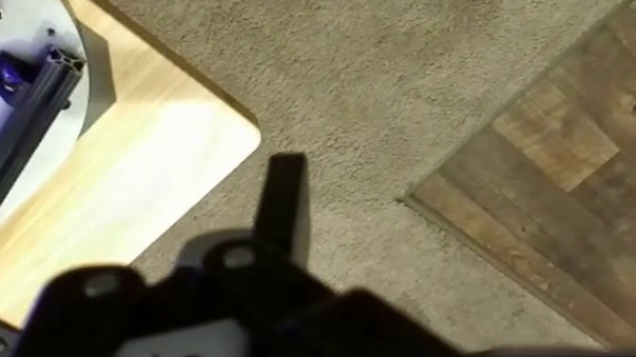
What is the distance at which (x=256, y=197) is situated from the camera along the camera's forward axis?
5.631ft

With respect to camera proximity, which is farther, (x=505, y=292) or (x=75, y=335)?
(x=505, y=292)

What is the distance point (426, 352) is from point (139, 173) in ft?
1.91

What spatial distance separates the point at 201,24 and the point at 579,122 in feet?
2.79

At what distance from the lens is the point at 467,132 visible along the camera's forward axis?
5.432 ft

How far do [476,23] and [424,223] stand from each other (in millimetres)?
518

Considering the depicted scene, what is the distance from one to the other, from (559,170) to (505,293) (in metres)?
0.39

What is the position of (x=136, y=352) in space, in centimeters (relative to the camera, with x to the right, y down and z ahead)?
(-2.5, 2.4, 11.2)

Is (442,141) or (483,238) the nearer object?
(442,141)

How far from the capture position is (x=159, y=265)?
1801 millimetres

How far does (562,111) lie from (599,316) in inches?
28.17

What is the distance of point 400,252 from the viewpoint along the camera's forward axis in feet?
6.06

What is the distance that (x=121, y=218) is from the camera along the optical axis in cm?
67.2

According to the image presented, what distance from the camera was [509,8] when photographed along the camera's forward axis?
4.868 feet

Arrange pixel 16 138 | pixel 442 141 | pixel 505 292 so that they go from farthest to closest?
1. pixel 505 292
2. pixel 442 141
3. pixel 16 138

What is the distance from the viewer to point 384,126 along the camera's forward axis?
1.62 metres

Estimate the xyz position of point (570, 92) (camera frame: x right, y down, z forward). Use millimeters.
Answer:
(545, -186, 1624)

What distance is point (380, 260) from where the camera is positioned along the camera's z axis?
1.86m

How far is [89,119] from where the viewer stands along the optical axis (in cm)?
60.9

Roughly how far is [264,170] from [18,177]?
3.578ft

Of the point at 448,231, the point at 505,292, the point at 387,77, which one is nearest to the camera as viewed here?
the point at 387,77

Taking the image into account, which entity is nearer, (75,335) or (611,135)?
(75,335)

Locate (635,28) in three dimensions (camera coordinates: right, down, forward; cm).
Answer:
(66.3, -31.2, 155.0)
